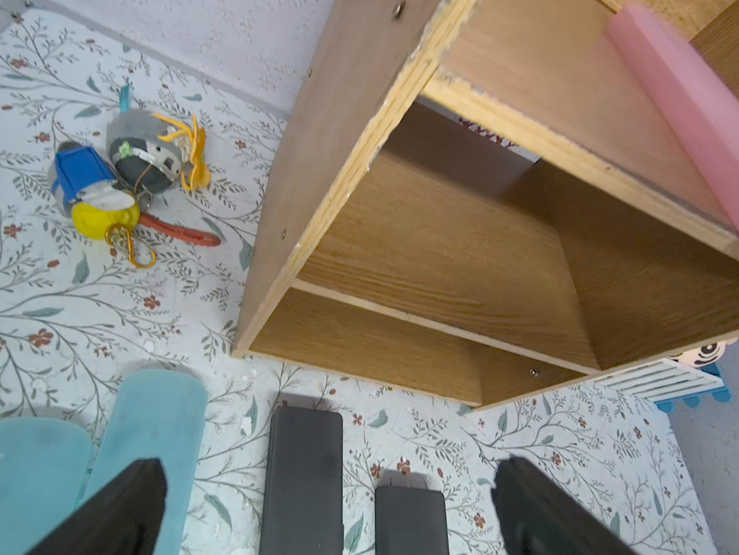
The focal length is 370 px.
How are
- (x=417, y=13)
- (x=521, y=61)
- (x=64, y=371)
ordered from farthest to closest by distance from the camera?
(x=64, y=371) > (x=521, y=61) > (x=417, y=13)

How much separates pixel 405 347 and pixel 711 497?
1.939 feet

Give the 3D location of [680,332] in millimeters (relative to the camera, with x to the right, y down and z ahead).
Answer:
(247, 41, 316)

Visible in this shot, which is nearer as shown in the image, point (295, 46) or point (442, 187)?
point (442, 187)

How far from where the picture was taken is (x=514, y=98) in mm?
146

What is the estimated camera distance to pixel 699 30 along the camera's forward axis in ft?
1.189

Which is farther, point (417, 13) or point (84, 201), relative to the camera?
point (84, 201)

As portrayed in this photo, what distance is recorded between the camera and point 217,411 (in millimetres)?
333

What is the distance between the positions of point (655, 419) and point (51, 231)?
2.891ft

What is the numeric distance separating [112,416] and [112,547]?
0.867ft

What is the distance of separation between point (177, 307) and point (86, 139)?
0.702 ft

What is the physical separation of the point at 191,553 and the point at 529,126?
35.4 cm

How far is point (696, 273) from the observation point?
314 millimetres

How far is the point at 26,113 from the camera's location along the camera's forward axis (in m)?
0.363

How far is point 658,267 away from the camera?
1.108 ft

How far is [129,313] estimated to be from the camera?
331 millimetres

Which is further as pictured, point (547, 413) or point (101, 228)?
point (547, 413)

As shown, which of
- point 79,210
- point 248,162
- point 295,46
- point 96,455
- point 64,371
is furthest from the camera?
point 295,46

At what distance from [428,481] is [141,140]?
44.3 centimetres

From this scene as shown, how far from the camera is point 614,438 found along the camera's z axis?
58.5 cm

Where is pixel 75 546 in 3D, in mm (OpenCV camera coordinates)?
(-52, 44, 61)

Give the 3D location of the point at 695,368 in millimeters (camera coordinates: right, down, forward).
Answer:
(482, 126, 591)

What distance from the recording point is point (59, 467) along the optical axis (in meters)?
0.253
